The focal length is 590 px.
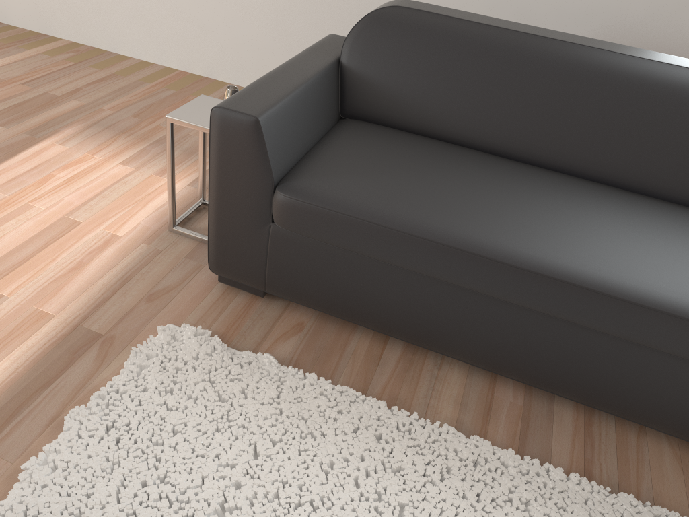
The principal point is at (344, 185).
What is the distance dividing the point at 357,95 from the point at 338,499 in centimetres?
128

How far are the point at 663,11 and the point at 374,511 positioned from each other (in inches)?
92.7

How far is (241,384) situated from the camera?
1.60 meters

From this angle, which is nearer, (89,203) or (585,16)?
(89,203)

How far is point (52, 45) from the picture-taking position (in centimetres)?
367

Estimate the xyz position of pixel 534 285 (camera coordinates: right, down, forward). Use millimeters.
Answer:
(484, 256, 1508)

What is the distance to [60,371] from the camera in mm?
1600

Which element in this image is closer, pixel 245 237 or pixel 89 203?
pixel 245 237

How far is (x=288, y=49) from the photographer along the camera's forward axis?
3280mm

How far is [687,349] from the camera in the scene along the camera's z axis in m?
1.44

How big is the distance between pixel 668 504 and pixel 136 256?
1.73 metres

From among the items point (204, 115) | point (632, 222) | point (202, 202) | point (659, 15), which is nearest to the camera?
point (632, 222)

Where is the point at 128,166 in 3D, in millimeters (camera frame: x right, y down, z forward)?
(-930, -80, 2554)

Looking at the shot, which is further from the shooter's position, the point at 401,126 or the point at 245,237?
the point at 401,126

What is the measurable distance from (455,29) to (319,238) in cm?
90

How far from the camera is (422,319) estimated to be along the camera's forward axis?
1713mm

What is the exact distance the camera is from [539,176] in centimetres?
191

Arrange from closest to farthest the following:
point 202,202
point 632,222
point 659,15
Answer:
1. point 632,222
2. point 202,202
3. point 659,15

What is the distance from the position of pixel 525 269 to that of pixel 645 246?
1.28 ft

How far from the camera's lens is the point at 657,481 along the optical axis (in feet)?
5.07

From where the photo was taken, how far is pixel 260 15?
3248 mm

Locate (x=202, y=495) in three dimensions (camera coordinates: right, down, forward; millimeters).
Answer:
(-317, 693, 1325)

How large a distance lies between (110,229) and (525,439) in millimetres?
1547
